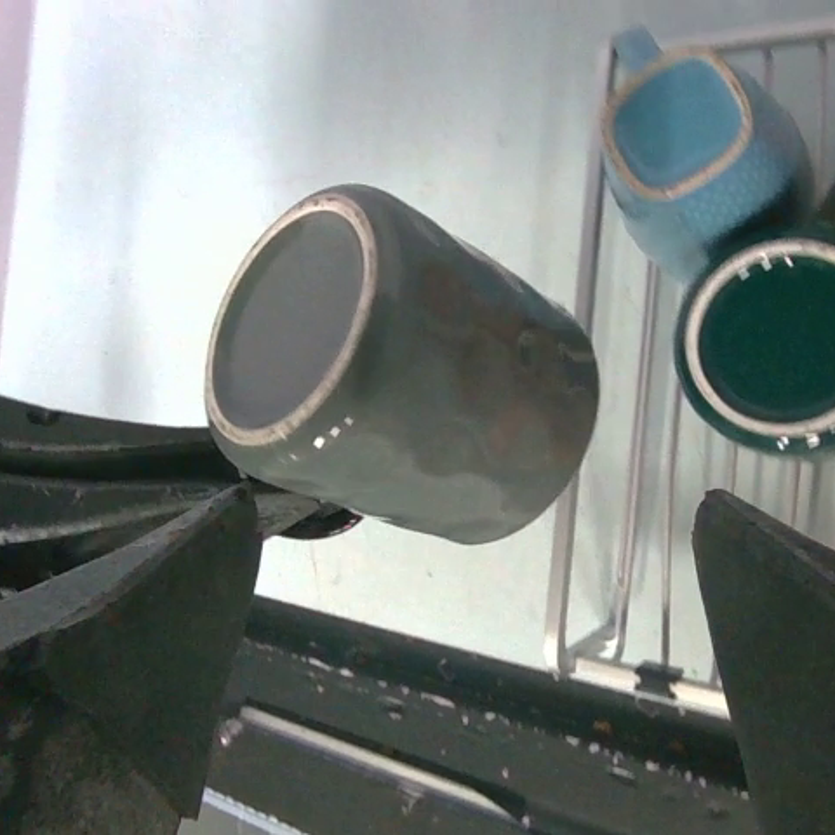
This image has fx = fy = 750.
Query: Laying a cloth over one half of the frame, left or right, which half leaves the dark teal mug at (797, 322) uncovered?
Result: Left
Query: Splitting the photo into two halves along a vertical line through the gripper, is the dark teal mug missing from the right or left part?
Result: Left
